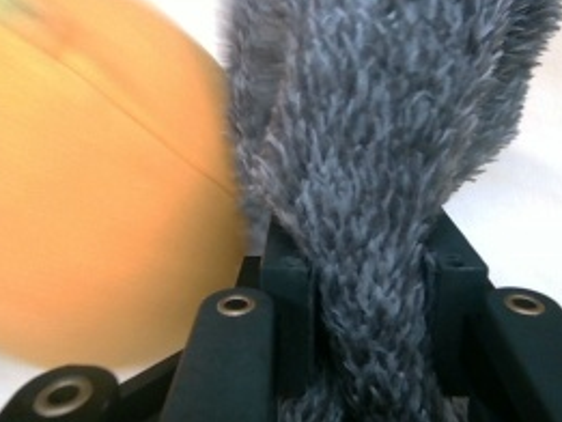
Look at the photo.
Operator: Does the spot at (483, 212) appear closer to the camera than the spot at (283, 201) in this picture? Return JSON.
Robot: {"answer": false}
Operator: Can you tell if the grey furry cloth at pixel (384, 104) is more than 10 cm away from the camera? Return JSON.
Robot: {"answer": false}
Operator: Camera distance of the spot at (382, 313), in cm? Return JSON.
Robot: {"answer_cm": 7.5}
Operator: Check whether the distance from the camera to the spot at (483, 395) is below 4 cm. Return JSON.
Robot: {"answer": false}
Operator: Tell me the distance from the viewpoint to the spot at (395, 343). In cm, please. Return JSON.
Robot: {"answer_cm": 7.5}
